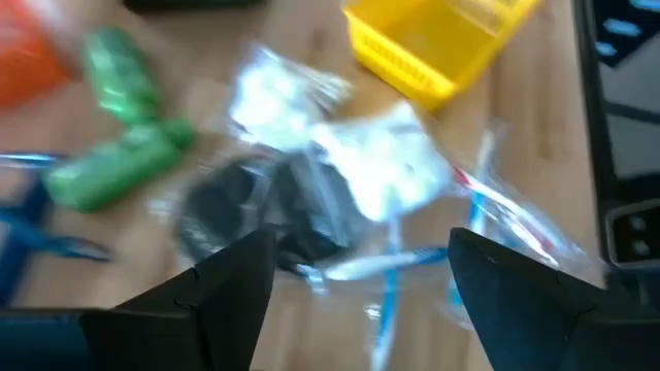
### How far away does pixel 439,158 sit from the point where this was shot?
24.0 cm

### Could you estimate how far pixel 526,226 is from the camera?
22.5 cm

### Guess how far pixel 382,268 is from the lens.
23.1 cm

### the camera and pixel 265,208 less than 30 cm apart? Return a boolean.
true

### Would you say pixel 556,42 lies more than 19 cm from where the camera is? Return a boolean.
true

